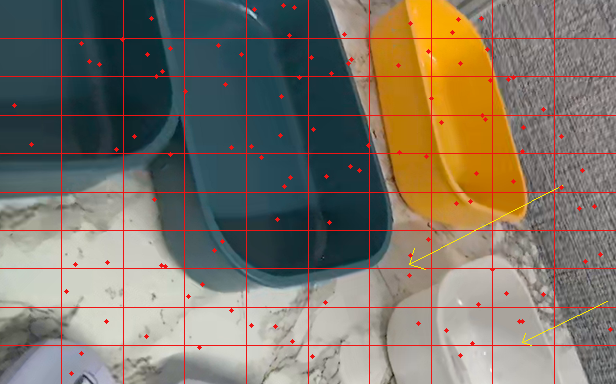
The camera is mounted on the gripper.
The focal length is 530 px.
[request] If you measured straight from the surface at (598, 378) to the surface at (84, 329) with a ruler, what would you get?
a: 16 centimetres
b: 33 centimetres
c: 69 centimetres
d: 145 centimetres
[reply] c
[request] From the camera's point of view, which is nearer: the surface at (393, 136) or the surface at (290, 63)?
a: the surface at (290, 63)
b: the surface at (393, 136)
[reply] a
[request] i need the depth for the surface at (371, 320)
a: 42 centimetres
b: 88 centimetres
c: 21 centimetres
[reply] a
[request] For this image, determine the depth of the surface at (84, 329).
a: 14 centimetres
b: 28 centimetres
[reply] b
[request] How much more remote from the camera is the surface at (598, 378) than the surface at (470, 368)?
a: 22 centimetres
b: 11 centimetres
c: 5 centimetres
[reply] a
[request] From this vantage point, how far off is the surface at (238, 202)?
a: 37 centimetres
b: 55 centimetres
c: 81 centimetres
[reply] a
